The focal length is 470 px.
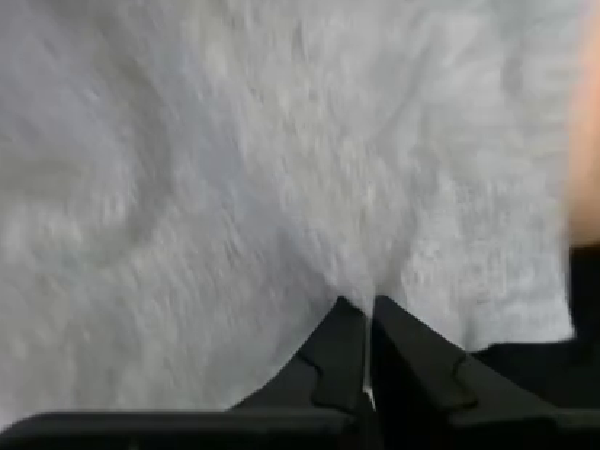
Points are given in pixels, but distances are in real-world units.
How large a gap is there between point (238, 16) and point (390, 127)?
45 mm

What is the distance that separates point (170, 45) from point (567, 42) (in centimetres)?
10.6

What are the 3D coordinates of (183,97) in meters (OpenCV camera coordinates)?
(-0.027, -0.030, 0.111)

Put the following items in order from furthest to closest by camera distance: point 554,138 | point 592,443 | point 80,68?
point 554,138 → point 80,68 → point 592,443

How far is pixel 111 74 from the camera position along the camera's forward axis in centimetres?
10.8

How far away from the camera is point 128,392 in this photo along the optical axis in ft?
0.38

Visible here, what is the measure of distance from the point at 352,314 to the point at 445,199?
0.05 m

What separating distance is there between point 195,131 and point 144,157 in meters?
0.01

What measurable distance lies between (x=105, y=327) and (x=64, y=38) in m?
0.07

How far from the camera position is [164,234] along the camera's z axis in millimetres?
116

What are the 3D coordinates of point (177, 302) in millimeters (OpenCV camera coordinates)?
(-30, 19, 117)

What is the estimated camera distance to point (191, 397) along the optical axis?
0.12 m

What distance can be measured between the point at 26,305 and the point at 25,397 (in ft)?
0.07

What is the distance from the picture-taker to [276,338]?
0.12m

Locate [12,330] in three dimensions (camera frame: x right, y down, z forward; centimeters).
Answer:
(-6.8, 2.5, 11.1)

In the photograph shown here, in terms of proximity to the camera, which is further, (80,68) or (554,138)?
(554,138)

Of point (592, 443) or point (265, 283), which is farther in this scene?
point (265, 283)

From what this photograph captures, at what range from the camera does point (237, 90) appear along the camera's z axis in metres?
0.11

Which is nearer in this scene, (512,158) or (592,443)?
(592,443)

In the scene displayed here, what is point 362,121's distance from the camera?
0.384 ft

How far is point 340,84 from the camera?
11.6 centimetres

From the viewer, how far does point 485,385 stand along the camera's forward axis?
0.06m

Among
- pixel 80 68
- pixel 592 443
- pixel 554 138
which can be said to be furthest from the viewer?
pixel 554 138
